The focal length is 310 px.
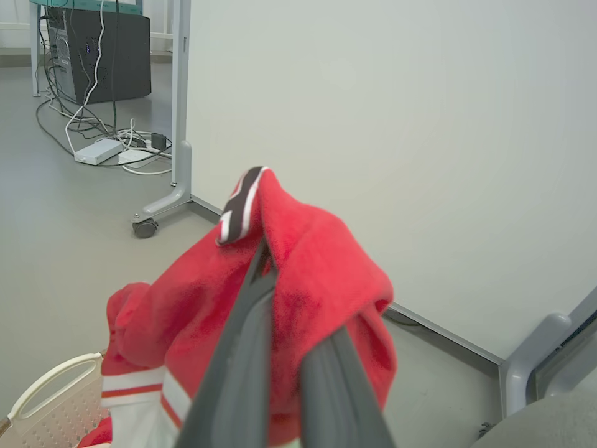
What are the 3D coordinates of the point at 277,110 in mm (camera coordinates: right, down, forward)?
(-49, -258, 686)

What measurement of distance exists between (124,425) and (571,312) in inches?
28.53

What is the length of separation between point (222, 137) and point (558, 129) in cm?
69.3

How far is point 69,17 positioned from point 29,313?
148.1 cm

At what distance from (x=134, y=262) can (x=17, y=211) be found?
41.4 centimetres

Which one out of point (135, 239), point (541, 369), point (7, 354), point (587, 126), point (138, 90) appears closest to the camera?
point (587, 126)

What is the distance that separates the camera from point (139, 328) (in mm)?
115

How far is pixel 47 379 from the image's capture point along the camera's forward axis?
0.354 meters

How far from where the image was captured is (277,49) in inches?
24.79

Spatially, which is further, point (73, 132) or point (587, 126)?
point (73, 132)

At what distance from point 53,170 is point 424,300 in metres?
1.258

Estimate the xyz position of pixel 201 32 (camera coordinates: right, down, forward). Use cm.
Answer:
(-23.0, -45.6, 70.0)

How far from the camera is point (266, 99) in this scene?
2.253ft

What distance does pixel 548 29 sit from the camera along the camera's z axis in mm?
424

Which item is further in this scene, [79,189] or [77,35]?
[77,35]

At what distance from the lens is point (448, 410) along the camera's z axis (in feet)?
2.039

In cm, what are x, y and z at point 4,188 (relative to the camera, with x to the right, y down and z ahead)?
(-92.6, -11.1, 89.0)

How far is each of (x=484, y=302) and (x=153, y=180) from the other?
1.100 meters

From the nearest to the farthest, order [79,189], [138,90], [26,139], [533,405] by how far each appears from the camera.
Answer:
[533,405]
[79,189]
[26,139]
[138,90]

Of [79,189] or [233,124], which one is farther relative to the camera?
[79,189]

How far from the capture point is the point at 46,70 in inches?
64.64

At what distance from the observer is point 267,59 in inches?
25.57

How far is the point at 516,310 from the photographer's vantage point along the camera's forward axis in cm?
60.7
